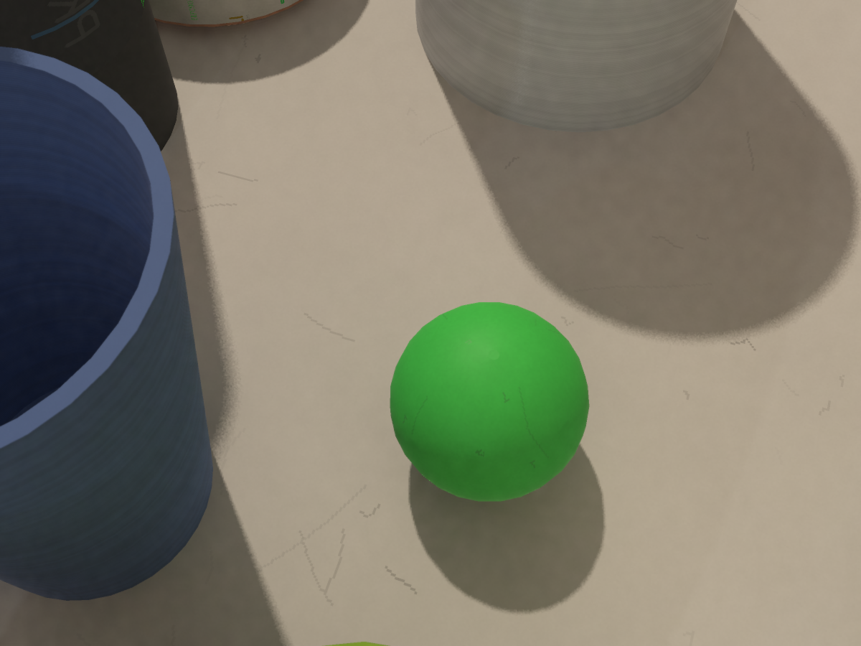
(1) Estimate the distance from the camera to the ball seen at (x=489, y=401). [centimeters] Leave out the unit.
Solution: 21.0
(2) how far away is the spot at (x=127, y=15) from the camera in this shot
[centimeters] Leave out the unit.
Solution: 25.4
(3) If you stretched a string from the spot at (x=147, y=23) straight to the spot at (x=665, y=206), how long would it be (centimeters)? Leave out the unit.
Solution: 14.1
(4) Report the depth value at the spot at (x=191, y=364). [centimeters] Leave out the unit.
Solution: 19.2
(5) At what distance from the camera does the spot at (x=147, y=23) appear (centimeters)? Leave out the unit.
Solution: 26.7
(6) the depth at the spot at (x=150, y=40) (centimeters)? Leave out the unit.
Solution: 27.0
